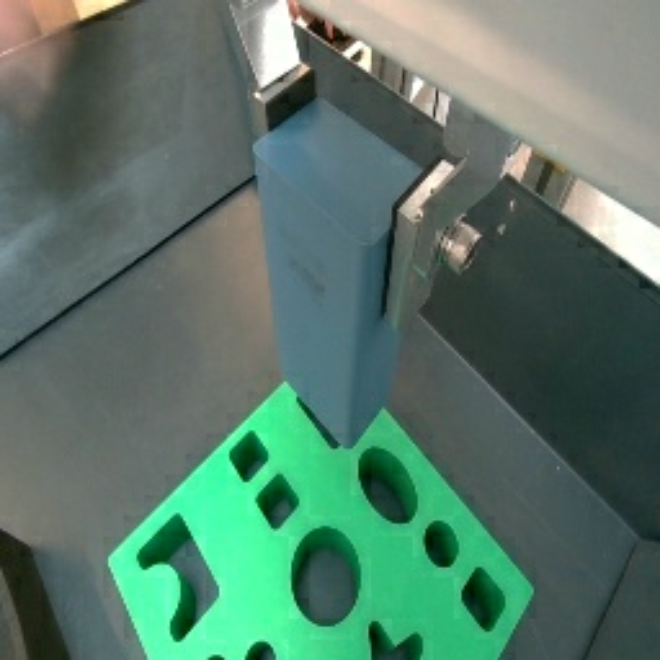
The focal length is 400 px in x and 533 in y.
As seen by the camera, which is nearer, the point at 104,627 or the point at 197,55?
the point at 104,627

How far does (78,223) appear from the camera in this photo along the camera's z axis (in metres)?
0.464

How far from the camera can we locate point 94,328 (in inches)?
17.95

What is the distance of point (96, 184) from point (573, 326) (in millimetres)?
514

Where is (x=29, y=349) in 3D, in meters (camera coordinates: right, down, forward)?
(-0.326, 0.016, 0.443)

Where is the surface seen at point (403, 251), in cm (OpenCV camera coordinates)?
(2.3, -1.7, 11.4)

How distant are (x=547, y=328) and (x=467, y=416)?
4.00 inches

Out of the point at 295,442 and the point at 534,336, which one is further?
the point at 534,336

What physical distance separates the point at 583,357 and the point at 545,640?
6.99 inches

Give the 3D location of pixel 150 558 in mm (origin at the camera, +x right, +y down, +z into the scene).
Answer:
(-138, 138, 320)

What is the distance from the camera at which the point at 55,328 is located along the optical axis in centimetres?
45.6

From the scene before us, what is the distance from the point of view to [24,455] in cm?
38.9

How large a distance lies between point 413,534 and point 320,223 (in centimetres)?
25.0

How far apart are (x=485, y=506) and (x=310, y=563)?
166mm

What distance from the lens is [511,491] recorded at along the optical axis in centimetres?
37.7

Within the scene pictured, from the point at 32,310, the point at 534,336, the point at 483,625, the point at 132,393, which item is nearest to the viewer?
the point at 483,625

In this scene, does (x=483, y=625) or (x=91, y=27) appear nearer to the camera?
(x=483, y=625)

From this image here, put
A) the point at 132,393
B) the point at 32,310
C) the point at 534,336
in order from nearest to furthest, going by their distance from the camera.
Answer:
the point at 534,336 < the point at 132,393 < the point at 32,310

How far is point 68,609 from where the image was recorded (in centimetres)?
32.9

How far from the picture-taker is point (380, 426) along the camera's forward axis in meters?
0.352

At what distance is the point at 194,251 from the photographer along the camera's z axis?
0.510 metres

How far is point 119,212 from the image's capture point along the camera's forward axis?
1.599 feet

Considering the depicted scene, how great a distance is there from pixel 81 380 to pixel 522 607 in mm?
439
